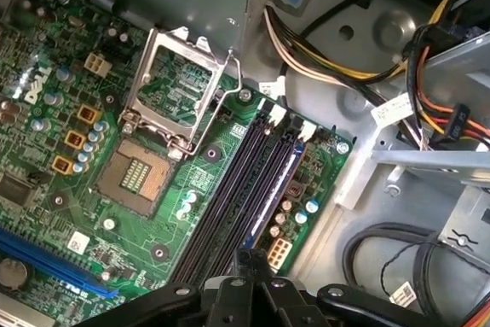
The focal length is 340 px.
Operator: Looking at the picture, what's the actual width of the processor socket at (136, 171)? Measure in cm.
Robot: 4.1
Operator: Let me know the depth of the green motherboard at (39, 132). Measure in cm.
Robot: 22.0
